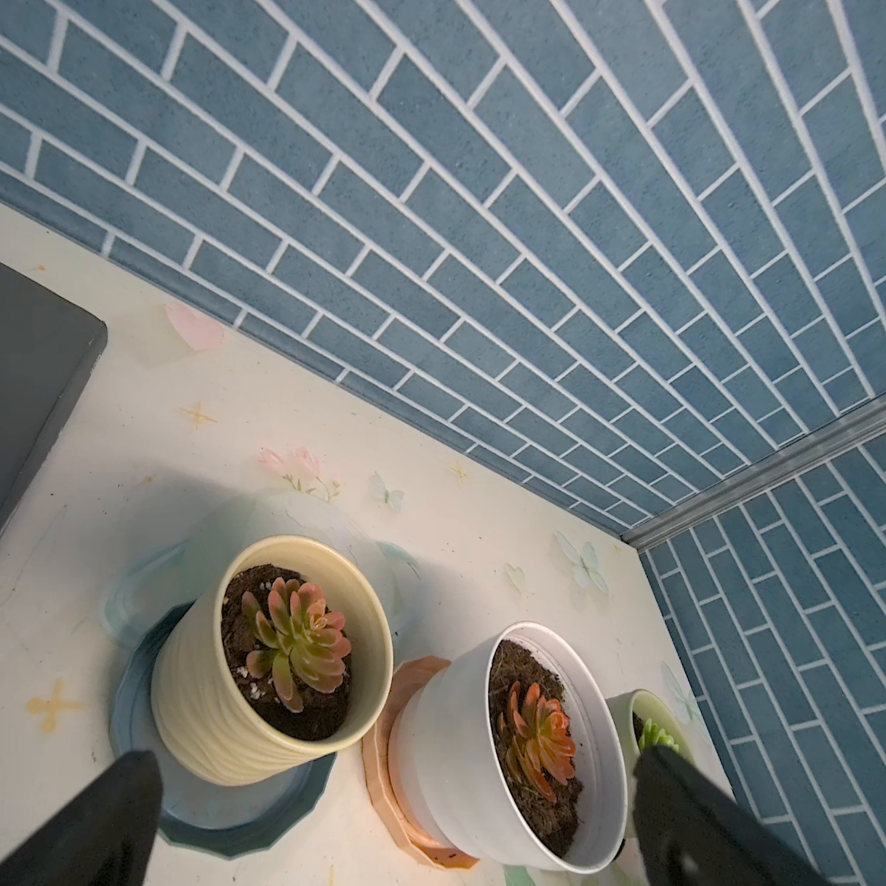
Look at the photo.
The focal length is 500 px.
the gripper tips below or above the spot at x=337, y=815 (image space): Above
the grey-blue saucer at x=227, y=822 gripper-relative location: Left: 9cm / down: 20cm / forward: 10cm
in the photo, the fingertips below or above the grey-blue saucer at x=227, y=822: Above
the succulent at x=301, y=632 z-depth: 26cm
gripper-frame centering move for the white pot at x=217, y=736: Left: 8cm / down: 12cm
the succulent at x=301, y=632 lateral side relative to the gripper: Left
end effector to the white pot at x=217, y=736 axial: 9cm
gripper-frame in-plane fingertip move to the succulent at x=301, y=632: Left: 5cm / down: 10cm
